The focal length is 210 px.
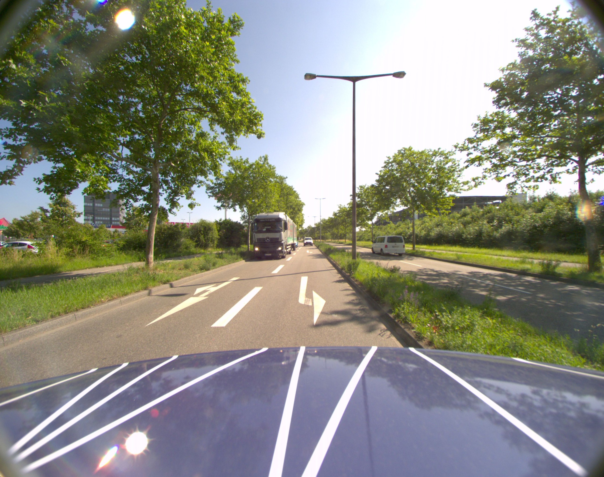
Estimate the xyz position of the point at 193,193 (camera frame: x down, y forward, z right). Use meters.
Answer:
(-2.61, 11.77, -6.06)

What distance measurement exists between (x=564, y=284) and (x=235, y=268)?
1463cm

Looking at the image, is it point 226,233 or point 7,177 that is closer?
point 7,177

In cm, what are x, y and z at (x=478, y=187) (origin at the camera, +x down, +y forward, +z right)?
(-327, 1294, 1070)

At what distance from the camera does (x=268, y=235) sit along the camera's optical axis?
16.4 metres

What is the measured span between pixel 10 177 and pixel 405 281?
10955 mm

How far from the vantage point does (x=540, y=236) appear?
1985 cm

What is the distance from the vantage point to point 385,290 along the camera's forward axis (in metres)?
4.65

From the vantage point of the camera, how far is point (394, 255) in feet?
67.7

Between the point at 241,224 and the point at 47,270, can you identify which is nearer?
the point at 47,270

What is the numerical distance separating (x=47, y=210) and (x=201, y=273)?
19.9 metres

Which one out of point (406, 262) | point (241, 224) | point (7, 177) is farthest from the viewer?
point (241, 224)

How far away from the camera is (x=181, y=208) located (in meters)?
11.2

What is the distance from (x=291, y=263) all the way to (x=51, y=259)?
13017mm

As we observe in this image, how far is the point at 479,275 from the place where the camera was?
9.72 metres

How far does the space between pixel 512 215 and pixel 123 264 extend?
3984 centimetres

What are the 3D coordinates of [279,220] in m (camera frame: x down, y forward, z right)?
(-1.57, 16.71, -1.90)

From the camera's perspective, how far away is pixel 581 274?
8293mm

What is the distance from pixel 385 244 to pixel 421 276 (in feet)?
32.9

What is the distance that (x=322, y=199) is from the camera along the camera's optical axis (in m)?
45.4

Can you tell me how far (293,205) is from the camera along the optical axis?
124ft

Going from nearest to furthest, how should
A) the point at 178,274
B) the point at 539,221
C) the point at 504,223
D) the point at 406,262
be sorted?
the point at 178,274 → the point at 406,262 → the point at 539,221 → the point at 504,223

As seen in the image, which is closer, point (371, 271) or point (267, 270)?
point (371, 271)
